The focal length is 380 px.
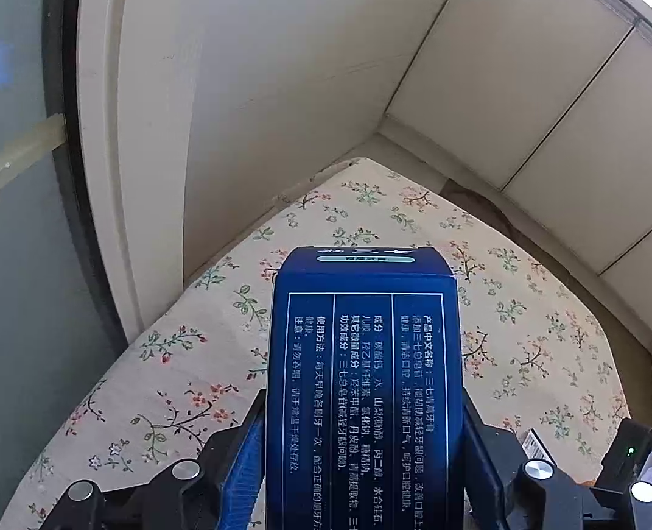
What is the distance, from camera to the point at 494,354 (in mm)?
363

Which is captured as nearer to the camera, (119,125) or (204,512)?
(204,512)

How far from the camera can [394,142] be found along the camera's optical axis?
1.11m

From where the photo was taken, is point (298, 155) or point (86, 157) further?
point (298, 155)

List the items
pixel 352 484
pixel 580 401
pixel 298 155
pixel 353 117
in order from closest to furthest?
pixel 352 484
pixel 580 401
pixel 298 155
pixel 353 117

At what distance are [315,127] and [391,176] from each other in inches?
10.52

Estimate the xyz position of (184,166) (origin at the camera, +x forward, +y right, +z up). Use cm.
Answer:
(23.5, -9.6, 6.8)

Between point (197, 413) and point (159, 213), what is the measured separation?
0.476ft

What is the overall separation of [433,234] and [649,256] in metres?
0.87

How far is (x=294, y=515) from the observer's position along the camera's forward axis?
84mm

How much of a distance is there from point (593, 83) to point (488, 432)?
96.3 cm

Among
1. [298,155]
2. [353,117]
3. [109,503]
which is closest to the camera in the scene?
[109,503]

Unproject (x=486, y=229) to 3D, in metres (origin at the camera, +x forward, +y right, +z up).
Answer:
(0.480, 0.217, 0.052)

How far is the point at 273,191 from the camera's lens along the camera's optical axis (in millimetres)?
731

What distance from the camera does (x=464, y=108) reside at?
0.90 metres

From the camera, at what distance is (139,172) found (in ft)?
0.63

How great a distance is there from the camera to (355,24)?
0.53 m

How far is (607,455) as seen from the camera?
169 millimetres

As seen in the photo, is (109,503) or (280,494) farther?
(280,494)

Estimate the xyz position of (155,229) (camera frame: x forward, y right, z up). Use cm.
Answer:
(24.5, -12.0, 2.7)

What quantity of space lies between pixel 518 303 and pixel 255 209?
0.50 m

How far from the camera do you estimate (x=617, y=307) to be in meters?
0.95

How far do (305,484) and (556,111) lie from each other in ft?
3.26
